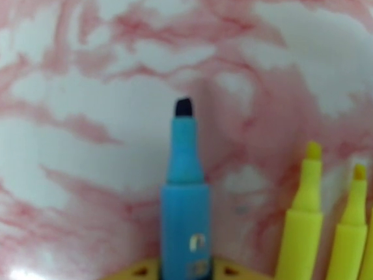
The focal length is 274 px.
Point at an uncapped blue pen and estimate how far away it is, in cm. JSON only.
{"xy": [184, 198], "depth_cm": 7.6}
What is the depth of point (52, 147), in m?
0.09
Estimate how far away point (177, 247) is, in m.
0.07
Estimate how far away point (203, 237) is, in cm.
7.6
